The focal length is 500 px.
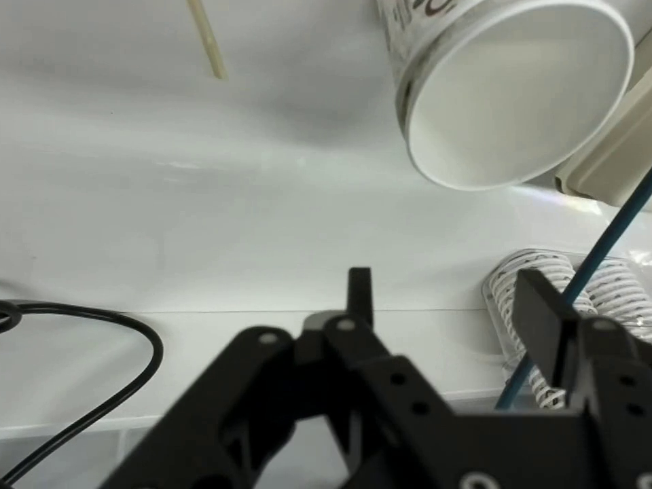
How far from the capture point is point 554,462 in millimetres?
81

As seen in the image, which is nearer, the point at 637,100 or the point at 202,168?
the point at 637,100

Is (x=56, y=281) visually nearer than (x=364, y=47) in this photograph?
No

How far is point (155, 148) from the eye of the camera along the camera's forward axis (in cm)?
32.8

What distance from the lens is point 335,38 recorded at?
284 millimetres

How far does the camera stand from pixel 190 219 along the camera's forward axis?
15.31 inches

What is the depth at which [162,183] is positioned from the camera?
13.91 inches

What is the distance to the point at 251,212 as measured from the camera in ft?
1.287

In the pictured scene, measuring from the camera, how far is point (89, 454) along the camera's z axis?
0.413 metres

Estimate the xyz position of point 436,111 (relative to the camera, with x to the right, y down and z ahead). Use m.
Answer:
(0.044, -0.052, 0.194)

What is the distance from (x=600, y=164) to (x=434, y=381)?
31.0 cm

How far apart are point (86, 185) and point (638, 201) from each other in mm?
338

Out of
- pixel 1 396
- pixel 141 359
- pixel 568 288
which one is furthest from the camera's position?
pixel 141 359

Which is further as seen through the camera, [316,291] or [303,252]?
[316,291]

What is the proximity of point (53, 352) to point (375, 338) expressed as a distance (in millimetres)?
413

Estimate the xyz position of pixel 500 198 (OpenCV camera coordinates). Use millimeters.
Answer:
(153, -40, 429)

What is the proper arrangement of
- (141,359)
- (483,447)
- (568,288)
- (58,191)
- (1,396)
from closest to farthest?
(483,447) → (568,288) → (58,191) → (1,396) → (141,359)

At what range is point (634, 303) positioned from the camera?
0.544 metres

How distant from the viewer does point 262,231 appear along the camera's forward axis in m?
0.413

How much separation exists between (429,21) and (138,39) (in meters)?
0.168

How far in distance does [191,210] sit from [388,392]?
1.034ft

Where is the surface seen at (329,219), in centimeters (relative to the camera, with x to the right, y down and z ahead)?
(0.3, -2.1, 41.6)
